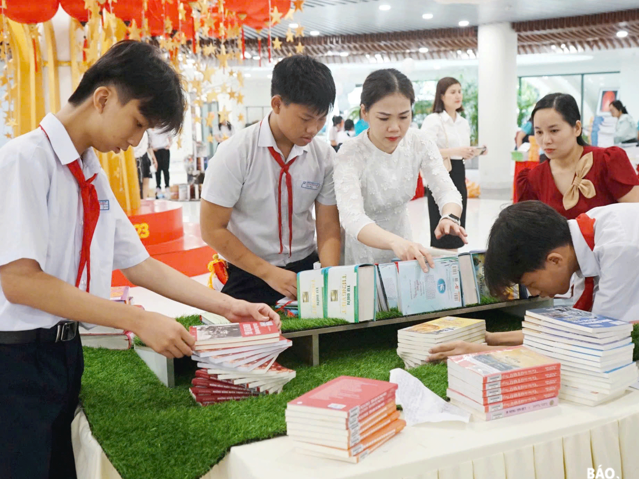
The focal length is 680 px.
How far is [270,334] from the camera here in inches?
72.1

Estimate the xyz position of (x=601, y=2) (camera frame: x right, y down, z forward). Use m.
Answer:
(4.68, -3.94, 11.19)

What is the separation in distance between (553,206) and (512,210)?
111cm

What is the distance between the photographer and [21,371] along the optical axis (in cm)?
159

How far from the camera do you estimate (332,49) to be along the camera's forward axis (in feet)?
48.6

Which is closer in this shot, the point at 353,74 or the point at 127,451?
the point at 127,451

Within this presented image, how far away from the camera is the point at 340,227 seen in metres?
2.78

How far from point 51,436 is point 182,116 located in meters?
0.85

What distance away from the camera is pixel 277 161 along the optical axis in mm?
2516

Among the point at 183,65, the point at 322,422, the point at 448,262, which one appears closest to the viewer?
the point at 322,422

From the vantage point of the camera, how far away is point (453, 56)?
15.3m

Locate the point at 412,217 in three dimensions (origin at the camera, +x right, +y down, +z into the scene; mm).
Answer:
(1468, -339, 10678)

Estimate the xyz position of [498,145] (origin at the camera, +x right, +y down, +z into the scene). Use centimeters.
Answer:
(345, -181, 1306)

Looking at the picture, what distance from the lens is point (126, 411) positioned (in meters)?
1.82

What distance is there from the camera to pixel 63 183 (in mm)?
1591

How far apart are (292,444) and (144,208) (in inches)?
244

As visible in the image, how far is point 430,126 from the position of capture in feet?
20.1

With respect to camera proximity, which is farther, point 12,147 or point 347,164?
point 347,164

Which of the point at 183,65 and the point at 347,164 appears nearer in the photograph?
the point at 347,164

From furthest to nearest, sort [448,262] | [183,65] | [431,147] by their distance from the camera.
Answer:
[183,65]
[431,147]
[448,262]

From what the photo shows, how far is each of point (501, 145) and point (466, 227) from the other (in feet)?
14.9

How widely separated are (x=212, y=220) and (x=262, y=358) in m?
0.81

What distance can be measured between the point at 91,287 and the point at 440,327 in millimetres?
1048
